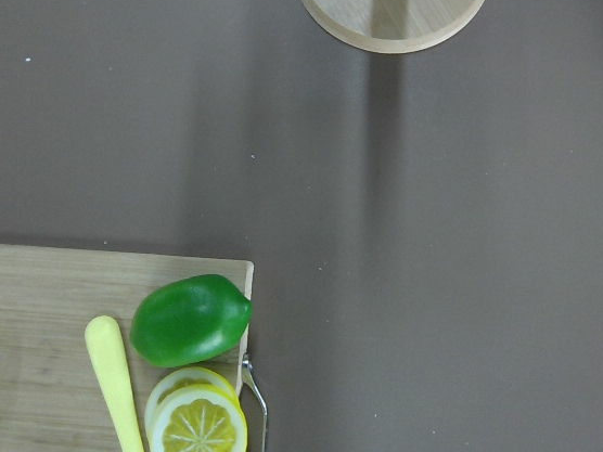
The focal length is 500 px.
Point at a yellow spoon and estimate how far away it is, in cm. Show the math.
Location: (102, 333)
Edges: (101, 388), (129, 381)
Size in pixels = √((129 - 101)² + (388 - 381)²) = 29 px
Physical size ≈ 1.7 cm
Distance from the camera = focal length × physical size / size in pixels = 500 × 1.7 / 29 = 29.3 cm
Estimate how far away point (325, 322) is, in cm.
34.0
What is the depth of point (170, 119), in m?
0.361
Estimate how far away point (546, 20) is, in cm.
37.1
